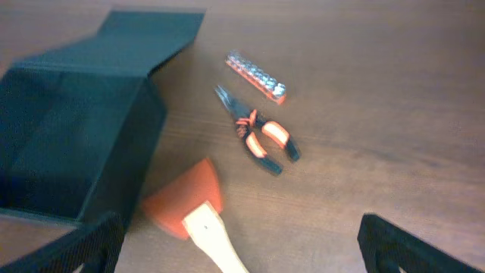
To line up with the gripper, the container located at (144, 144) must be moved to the right in this image.
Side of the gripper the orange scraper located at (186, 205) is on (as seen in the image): left
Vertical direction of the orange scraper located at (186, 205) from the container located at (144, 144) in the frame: down
